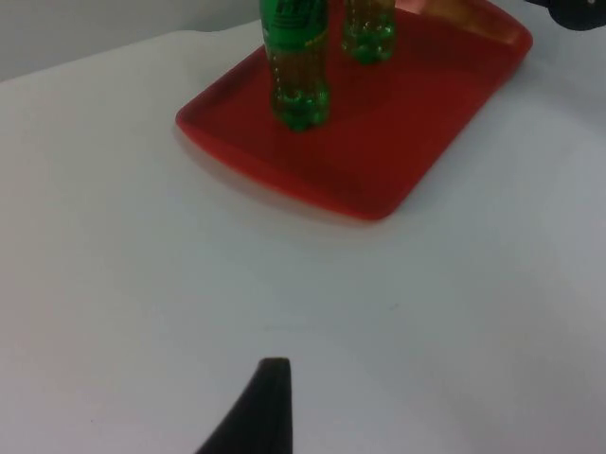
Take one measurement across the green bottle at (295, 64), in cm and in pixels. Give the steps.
True size ≈ 5.2 cm
Endpoints: (270, 65), (325, 64)
Size in pixels = √((325 − 270)² + (65 − 64)²) = 55 px
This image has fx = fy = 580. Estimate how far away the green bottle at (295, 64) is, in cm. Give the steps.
Depth = focal length × true size / size in pixels = 580 × 5.2 / 55 = 54.8 cm
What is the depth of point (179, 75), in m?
0.673
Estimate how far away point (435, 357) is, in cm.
43.2
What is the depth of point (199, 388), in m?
0.423
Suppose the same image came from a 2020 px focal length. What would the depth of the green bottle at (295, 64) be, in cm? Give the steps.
Depth = focal length × true size / size in pixels = 2020 × 5.2 / 55 = 191.0 cm
